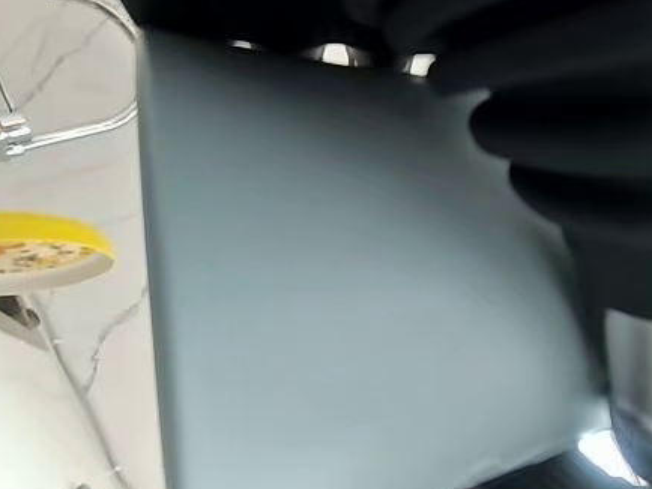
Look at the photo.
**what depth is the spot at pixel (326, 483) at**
Around 6.8 centimetres

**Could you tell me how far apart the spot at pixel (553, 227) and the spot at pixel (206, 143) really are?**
Around 6.2 centimetres

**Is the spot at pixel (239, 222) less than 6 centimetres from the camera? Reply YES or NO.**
NO

